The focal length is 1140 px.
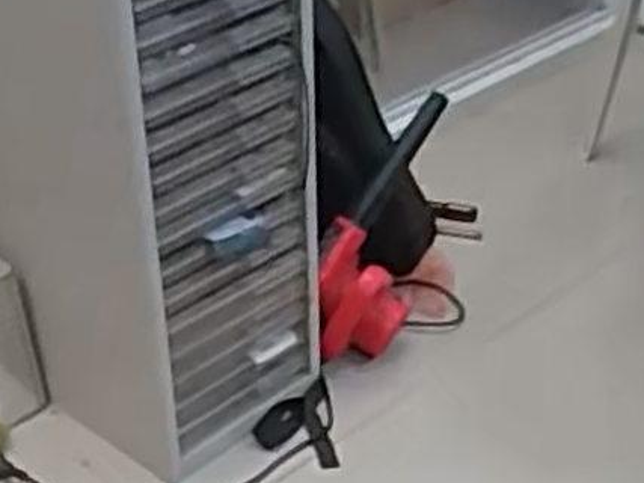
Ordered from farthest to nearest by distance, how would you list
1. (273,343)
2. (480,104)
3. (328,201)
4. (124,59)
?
1. (480,104)
2. (328,201)
3. (273,343)
4. (124,59)

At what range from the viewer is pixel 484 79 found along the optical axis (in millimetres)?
2399

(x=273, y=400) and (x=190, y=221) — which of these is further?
(x=273, y=400)

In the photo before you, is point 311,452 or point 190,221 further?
point 311,452

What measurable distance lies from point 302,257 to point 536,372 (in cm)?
44.2

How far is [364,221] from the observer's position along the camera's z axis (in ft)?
5.22

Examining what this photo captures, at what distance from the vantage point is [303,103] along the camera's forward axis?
1.35m

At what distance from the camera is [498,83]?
7.754ft

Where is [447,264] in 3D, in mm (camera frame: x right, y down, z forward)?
(184, 37, 1809)

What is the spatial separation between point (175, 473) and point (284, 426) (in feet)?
0.52

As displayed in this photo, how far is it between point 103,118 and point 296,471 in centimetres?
53.8

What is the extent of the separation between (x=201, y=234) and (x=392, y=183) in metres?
0.41

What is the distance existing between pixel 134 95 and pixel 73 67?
0.286 ft

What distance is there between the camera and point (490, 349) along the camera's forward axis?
5.662 ft

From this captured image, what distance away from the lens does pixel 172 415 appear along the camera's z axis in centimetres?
143.8

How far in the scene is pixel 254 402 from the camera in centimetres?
151.8

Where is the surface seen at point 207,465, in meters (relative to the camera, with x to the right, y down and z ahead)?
(-0.148, 0.292, 1.479)

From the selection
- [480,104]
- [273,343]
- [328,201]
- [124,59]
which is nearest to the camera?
[124,59]

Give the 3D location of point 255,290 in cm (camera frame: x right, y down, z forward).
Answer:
(-8.3, 6.1, 144.0)

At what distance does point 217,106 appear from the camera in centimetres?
126.7

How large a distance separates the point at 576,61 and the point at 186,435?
1281 millimetres

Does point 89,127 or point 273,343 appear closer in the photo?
point 89,127

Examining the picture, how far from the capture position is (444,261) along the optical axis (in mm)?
1824
